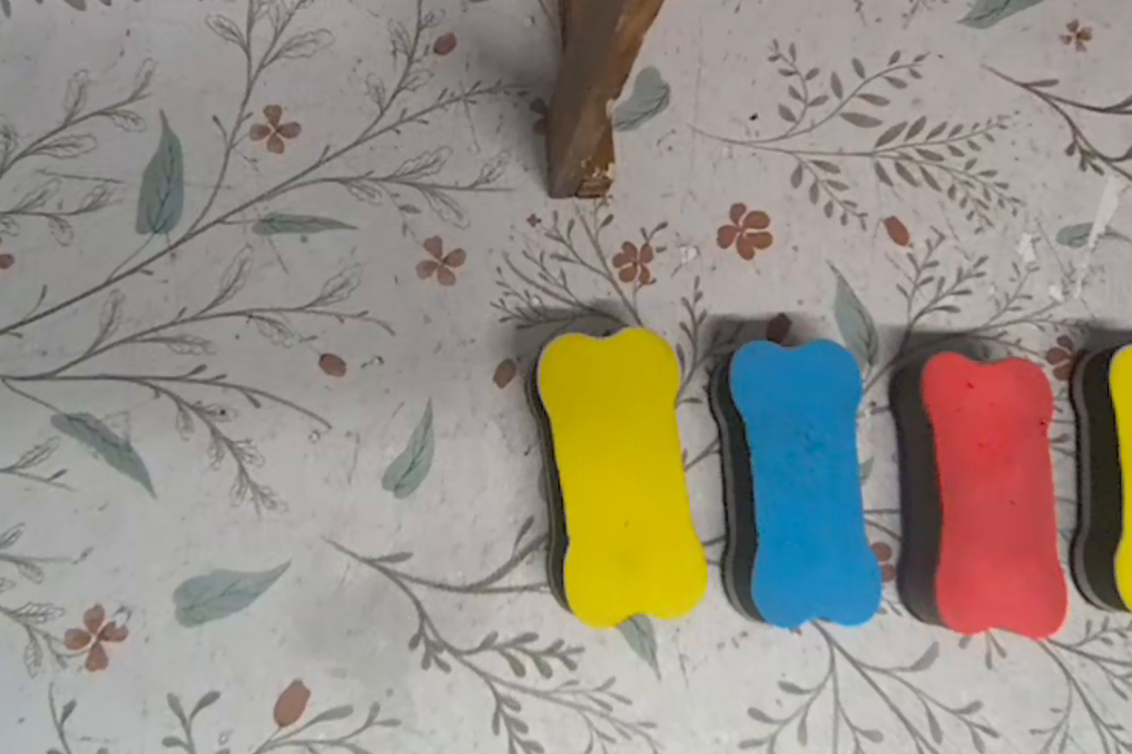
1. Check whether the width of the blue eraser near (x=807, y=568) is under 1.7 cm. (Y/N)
N.
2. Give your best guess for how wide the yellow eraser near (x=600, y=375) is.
About 3.4 cm.
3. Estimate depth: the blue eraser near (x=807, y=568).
About 27.4 cm.
